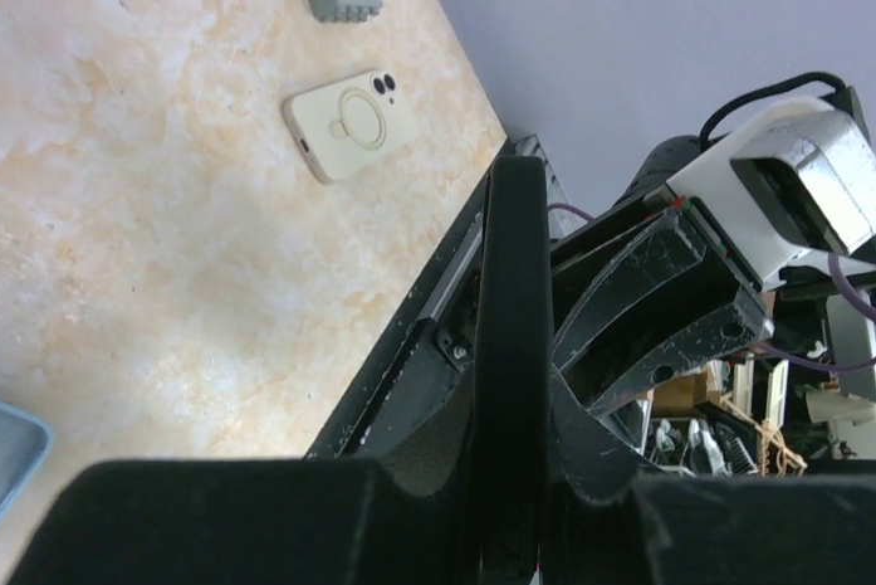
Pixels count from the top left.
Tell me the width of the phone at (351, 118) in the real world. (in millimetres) 77 millimeters
